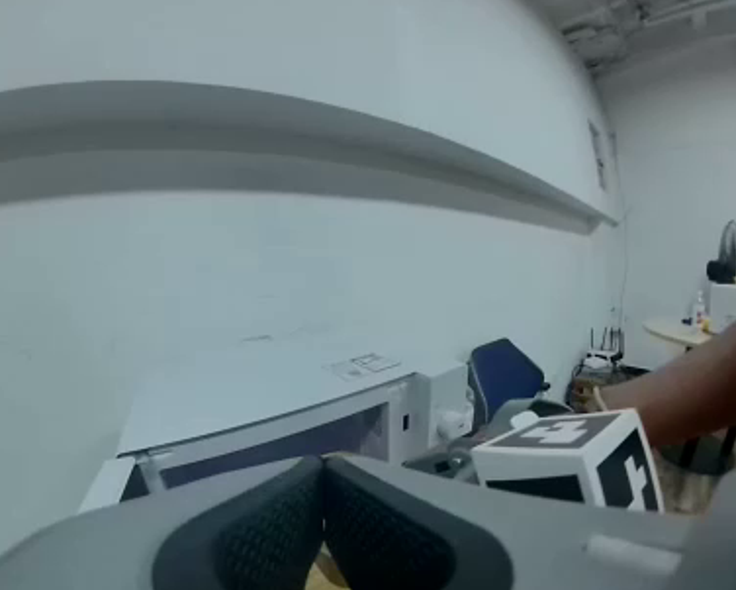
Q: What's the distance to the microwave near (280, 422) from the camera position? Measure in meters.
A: Roughly 0.280 m.
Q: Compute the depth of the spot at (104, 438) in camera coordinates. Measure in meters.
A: Roughly 0.437 m.
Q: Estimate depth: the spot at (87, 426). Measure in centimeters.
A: Roughly 41.6 cm.
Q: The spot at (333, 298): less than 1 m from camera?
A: Yes.
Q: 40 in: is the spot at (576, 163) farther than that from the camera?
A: Yes.
